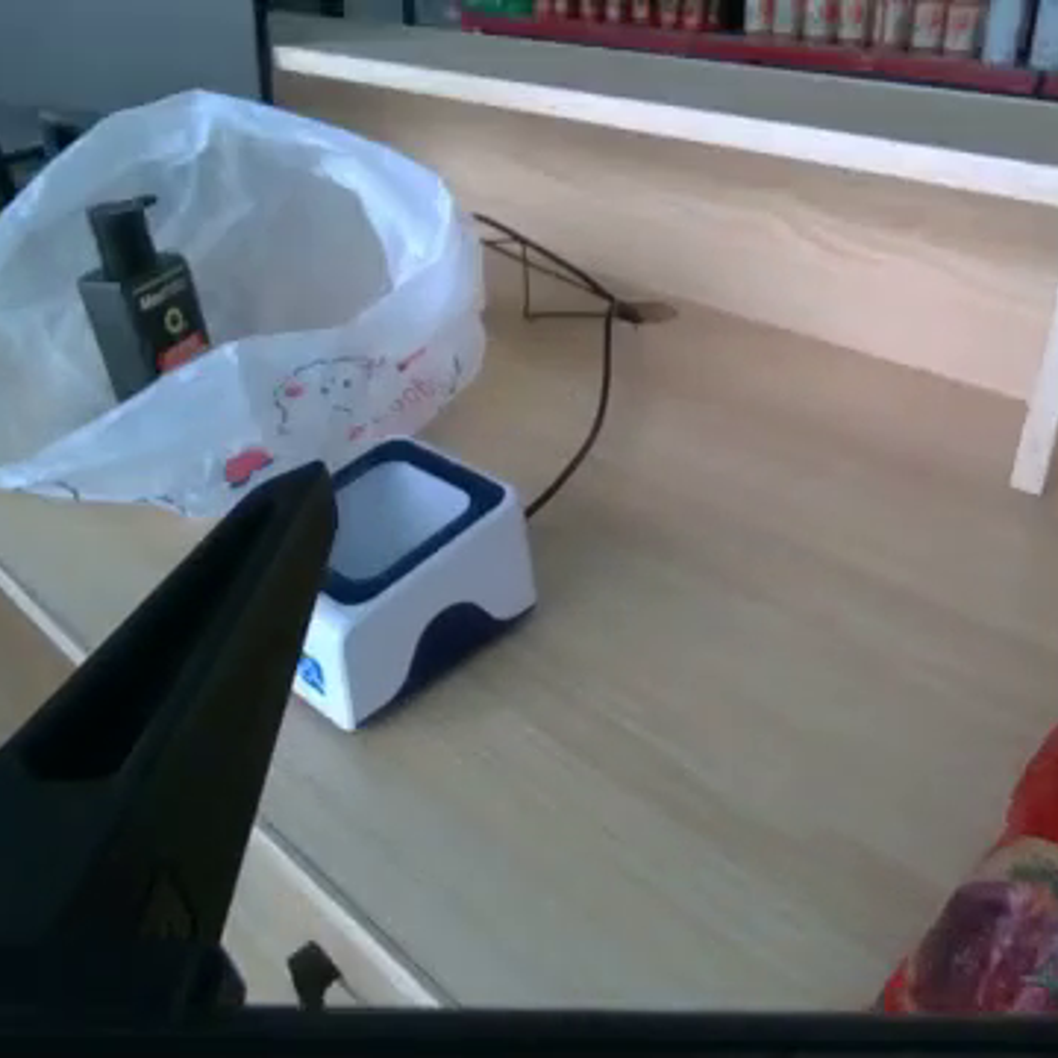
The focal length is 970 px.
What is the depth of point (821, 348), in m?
0.655
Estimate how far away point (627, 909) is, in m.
0.322
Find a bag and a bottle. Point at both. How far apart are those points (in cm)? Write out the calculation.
Bag: pixel (318, 230), depth ≈ 65.1 cm
Bottle: pixel (136, 292), depth ≈ 56.7 cm
Offset in the image plane ≈ 10.1 cm
Depth offset = 65.1 - 56.7 = 8.4 cm
Straight-line distance = √(offset in the image plane² + depth offset²) = √(10.1² + 8.4²) = 13.1 cm
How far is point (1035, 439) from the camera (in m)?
0.489
